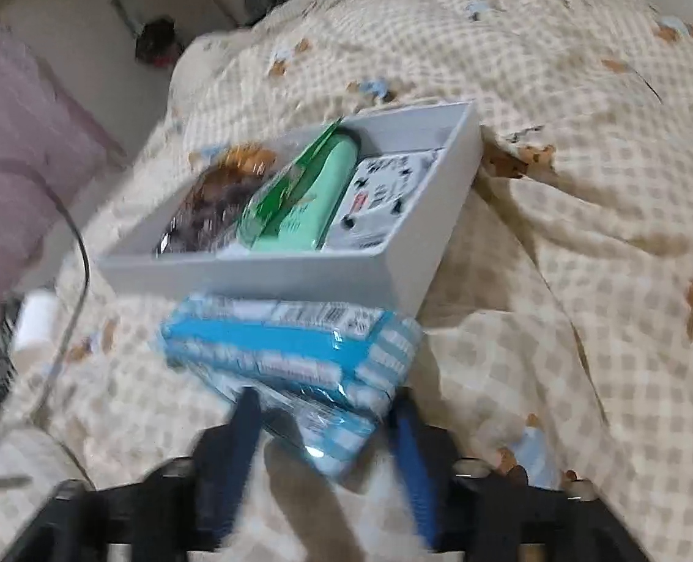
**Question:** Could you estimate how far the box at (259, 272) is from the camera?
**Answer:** Roughly 0.158 meters from the viewpoint.

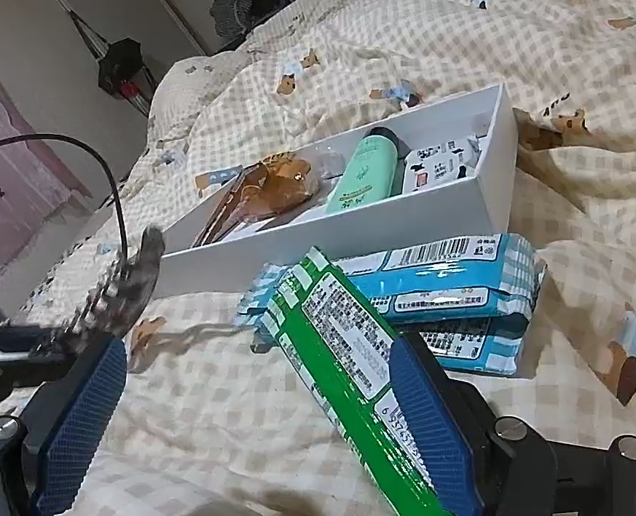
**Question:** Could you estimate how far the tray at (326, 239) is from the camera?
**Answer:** Roughly 0.211 meters from the viewpoint.

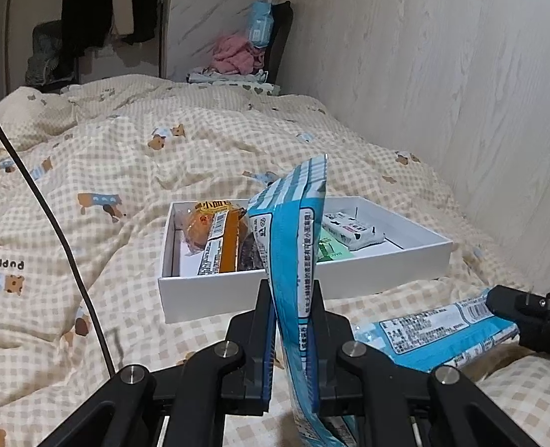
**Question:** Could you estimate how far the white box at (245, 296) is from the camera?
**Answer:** Roughly 0.213 meters from the viewpoint.

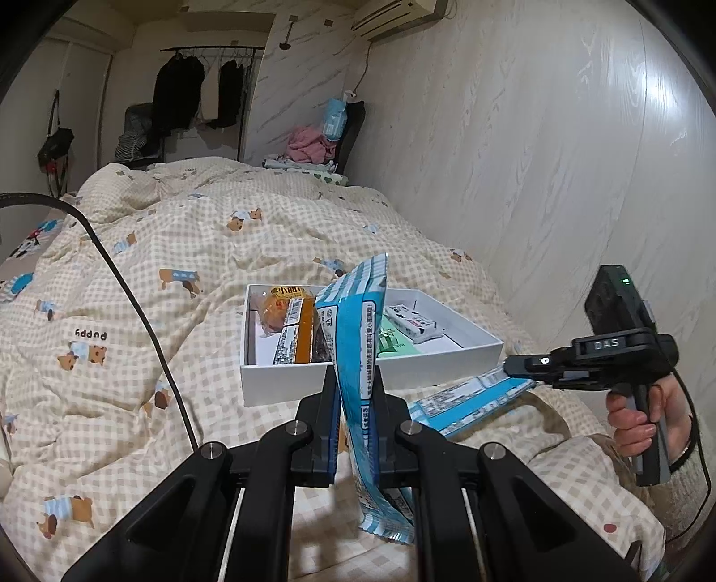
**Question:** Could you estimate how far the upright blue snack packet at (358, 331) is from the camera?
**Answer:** Roughly 0.097 meters from the viewpoint.

